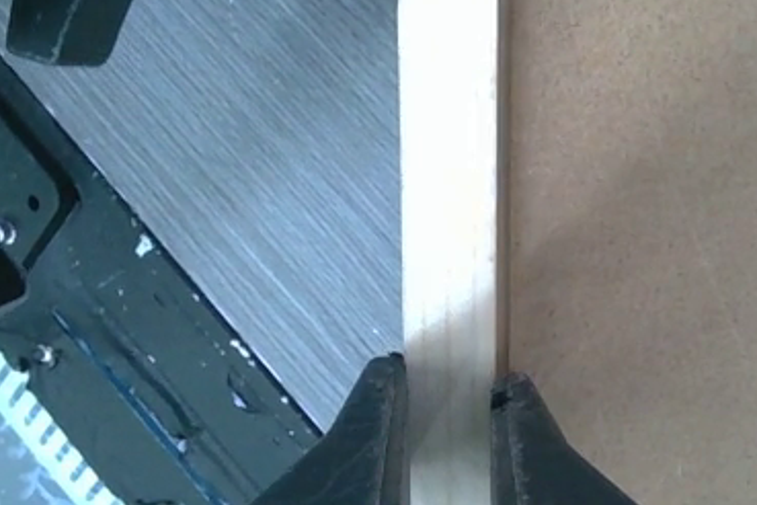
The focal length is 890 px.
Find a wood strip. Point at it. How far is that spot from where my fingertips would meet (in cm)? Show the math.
Where the fingertips would meet: pixel (459, 385), depth ≈ 14.9 cm
Wood strip: pixel (442, 235), depth ≈ 12.9 cm
Ahead = object depth - fingertip depth = 12.9 - 14.9 = -2.0 cm
Right of the fingertips ≈ -0.2 cm
Down from the fingertips ≈ -2.4 cm
Distance = √(ahead² + right² + down²) = √((-2.0)² + (-0.2)² + (-2.4)²) = 3.1 cm
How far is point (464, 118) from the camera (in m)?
0.127
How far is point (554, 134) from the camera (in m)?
0.157
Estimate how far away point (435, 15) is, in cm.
12.5
